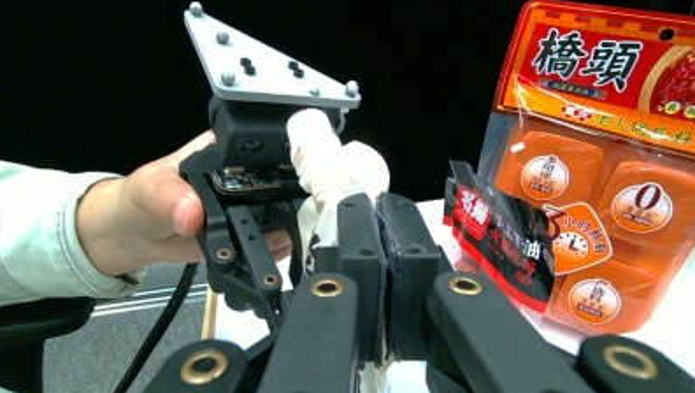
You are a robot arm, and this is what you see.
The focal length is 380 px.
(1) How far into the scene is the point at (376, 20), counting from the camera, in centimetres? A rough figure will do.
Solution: 86
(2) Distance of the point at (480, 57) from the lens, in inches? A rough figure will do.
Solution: 38
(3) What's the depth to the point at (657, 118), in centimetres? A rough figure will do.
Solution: 27
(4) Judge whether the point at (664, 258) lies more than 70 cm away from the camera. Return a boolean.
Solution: false
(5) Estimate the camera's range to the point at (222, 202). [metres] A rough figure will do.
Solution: 0.18
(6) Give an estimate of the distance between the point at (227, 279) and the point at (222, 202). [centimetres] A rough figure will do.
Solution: 4
